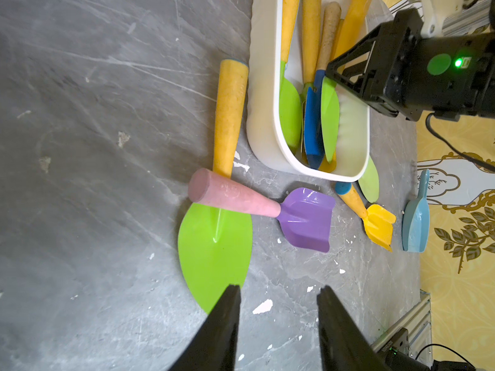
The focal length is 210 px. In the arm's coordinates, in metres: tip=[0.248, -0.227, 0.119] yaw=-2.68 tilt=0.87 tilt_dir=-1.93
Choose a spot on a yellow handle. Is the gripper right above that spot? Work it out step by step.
Yellow handle: at (233, 70)
Spot straight below the gripper: (189, 251)
Gap right in the image ≈ 0.020 m
Gap up in the image ≈ 0.145 m
Image right, in the arm's axes = (cos(yaw), sin(yaw)) = (cos(-2.68), sin(-2.68)) = (-0.895, -0.445)
Image up, in the arm's axes = (-sin(yaw), cos(yaw)) = (0.445, -0.895)
Move = gap right × image right + gap up × image up = 0.020 × (-0.895, -0.445) + 0.145 × (0.445, -0.895) = (0.047, -0.139) m
Target = tip + move = (0.248, -0.227) + (0.047, -0.139) = (0.295, -0.366) m
Length of the move = √(0.047² + (-0.139)²) = 0.147 m
Lined up (within 0.02 m)? 0.147 ≥ 0.02, so no
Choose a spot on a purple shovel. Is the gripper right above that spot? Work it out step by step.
Purple shovel: at (303, 214)
Spot straight below the gripper: (189, 251)
Gap right in the image ≈ 0.145 m
Gap up in the image ≈ 0.024 m
Image right, in the arm's axes = (cos(yaw), sin(yaw)) = (cos(-2.68), sin(-2.68)) = (-0.895, -0.445)
Image up, in the arm's axes = (-sin(yaw), cos(yaw)) = (0.445, -0.895)
Move = gap right × image right + gap up × image up = 0.145 × (-0.895, -0.445) + 0.024 × (0.445, -0.895) = (-0.119, -0.086) m
Target = tip + move = (0.248, -0.227) + (-0.119, -0.086) = (0.129, -0.313) m
Length of the move = √((-0.119)² + (-0.086)²) = 0.147 m
Lined up (within 0.02 m)? 0.147 ≥ 0.02, so no
